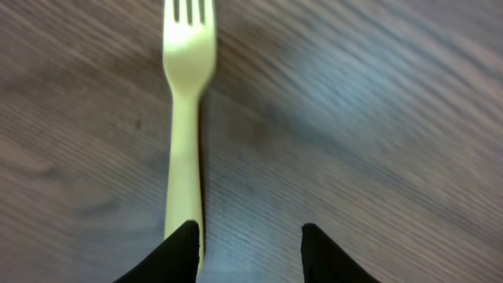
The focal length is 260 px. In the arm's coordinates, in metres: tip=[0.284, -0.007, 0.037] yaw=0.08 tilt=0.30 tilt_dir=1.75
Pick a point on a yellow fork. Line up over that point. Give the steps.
Yellow fork: at (189, 52)
Where the gripper would land: (253, 191)
Gap right in the image ≈ -0.032 m
Gap up in the image ≈ 0.072 m
Image right, in the arm's axes = (cos(yaw), sin(yaw)) = (cos(0.08), sin(0.08)) = (0.997, 0.080)
Image up, in the arm's axes = (-sin(yaw), cos(yaw)) = (-0.080, 0.997)
Move = gap right × image right + gap up × image up = -0.032 × (0.997, 0.080) + 0.072 × (-0.080, 0.997) = (-0.038, 0.069) m
New position = tip + move = (0.284, -0.007) + (-0.038, 0.069) = (0.246, 0.062) m
Length of the move = √((-0.038)² + 0.069²) = 0.079 m
Lined up before moving (within 0.02 m)? 0.079 ≥ 0.02, so no
